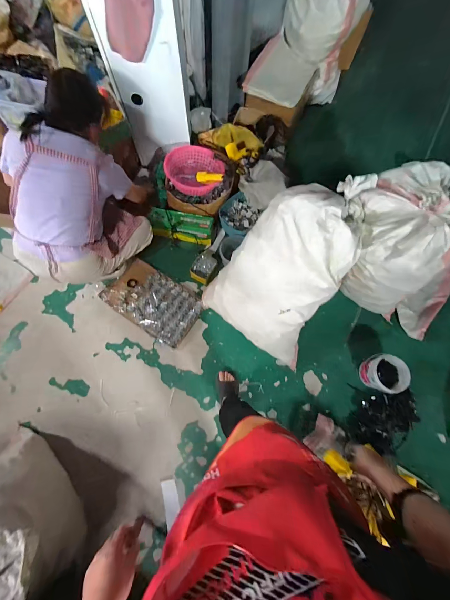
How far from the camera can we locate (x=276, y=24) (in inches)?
59.68

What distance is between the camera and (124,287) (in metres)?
1.424

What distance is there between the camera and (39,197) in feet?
3.062

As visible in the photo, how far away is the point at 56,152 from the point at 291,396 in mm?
1441

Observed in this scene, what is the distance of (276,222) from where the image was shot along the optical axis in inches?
40.29

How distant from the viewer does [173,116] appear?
1.279 metres

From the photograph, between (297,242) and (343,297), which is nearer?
(297,242)

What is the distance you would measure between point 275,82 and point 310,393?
1.813 meters

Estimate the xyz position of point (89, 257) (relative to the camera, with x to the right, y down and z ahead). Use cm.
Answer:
(-57.6, -17.9, 107.3)

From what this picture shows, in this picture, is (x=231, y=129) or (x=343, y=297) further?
(x=231, y=129)

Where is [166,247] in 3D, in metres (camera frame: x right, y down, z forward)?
(-0.340, -0.310, 1.481)

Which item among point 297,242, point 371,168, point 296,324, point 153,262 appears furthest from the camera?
point 371,168

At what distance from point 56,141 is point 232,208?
2.935 ft

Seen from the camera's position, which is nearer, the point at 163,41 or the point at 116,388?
the point at 163,41

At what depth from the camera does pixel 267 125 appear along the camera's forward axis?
5.452 ft

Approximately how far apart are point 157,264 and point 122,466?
104.2 centimetres

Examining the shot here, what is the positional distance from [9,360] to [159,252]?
0.959 metres

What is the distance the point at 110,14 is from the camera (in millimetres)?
907

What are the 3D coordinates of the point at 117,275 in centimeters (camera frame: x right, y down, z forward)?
(-61.2, -14.2, 143.9)

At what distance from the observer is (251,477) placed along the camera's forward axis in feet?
1.424

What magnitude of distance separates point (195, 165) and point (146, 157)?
32.6 centimetres

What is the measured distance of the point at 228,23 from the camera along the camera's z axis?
47.14 inches

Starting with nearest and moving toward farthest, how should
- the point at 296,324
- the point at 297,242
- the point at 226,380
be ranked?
the point at 297,242
the point at 296,324
the point at 226,380
